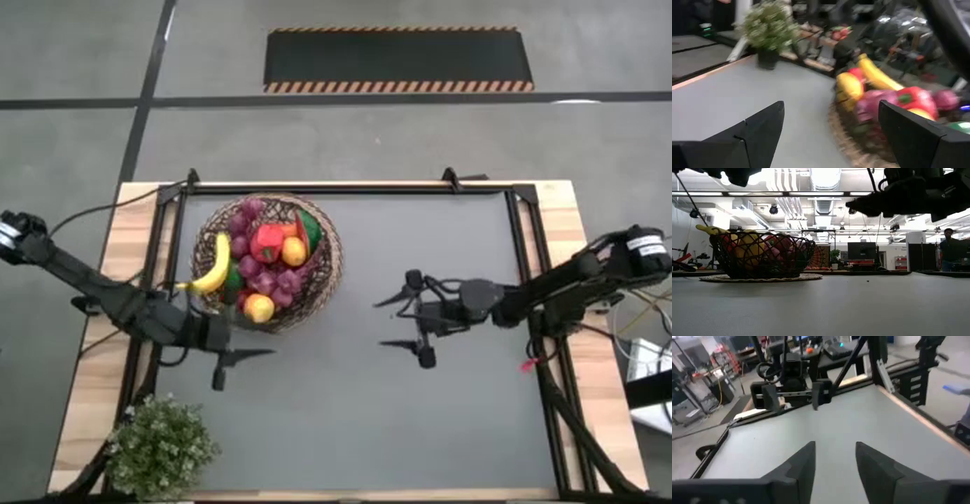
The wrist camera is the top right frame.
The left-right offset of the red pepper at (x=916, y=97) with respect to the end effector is 19.5cm right.
